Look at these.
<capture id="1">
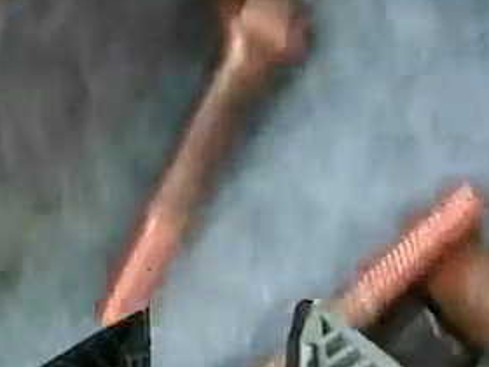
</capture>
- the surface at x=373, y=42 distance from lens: 5 inches
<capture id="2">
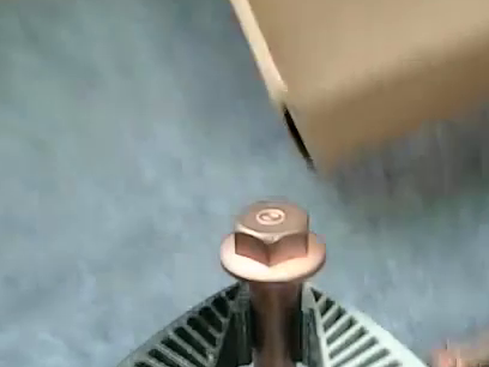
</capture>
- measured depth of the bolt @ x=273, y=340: 5 inches
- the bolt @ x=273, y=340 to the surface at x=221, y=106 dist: 7 inches
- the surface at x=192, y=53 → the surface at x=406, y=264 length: 6 inches
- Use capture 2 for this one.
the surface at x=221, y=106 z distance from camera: 11 inches
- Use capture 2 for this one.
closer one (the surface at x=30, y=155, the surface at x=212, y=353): the surface at x=212, y=353
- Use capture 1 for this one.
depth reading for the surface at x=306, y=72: 5 inches
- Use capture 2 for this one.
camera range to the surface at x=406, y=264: 9 inches
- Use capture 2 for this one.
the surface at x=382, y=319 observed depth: 9 inches
